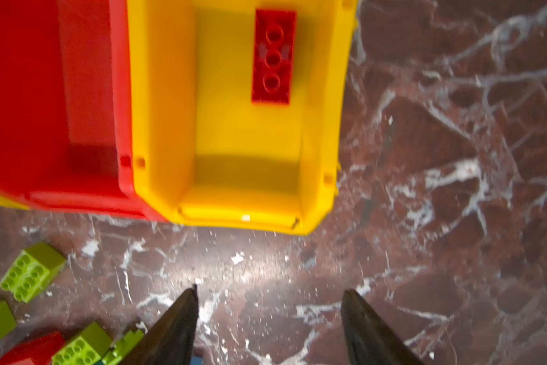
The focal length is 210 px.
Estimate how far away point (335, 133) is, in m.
0.12
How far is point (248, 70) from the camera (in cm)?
18.7
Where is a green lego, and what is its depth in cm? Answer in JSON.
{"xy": [124, 343], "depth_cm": 23.2}
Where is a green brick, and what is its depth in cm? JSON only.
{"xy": [39, 262], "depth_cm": 21.3}
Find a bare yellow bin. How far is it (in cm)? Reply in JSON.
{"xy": [235, 163], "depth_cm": 20.2}
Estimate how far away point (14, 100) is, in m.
0.16
